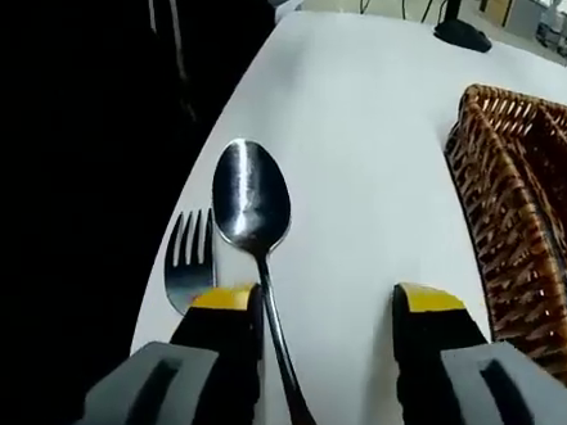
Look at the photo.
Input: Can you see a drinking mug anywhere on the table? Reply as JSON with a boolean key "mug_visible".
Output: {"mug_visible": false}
Input: Is the white worktop at (360, 129) at a shallower depth than the surface at (396, 222)?
Output: No
Input: the depth at the fork at (190, 257) (cm)? Leave out the unit.
Output: 13.7
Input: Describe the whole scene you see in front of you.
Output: My two yellow-tipped fingers are open above a white table, with a metal spoon and a fork lying toward the left. A brown woven basket sits on the right, and a black base with an upright pole stands near the far edge. The area to the left of the table is very dark.
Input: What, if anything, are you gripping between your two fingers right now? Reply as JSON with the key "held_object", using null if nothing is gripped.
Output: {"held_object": null}
